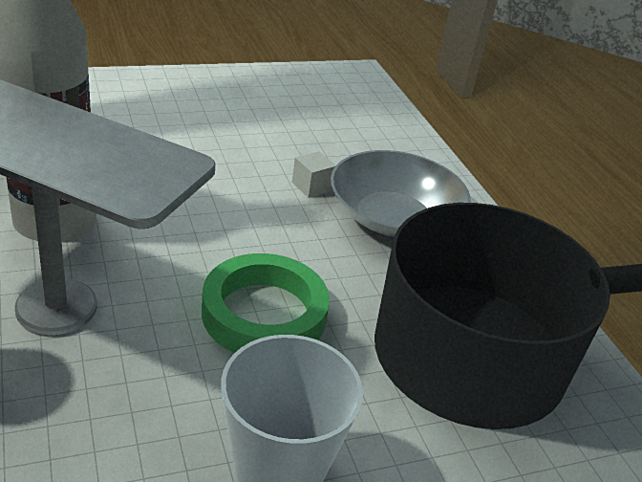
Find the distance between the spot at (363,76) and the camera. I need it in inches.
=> 42.1 inches
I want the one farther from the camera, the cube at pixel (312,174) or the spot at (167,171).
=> the cube at pixel (312,174)
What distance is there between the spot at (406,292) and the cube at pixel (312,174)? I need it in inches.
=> 10.2 inches
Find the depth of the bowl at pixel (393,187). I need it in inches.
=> 33.2 inches
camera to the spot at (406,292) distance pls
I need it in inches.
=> 22.7 inches
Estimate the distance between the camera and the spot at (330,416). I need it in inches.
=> 21.3 inches
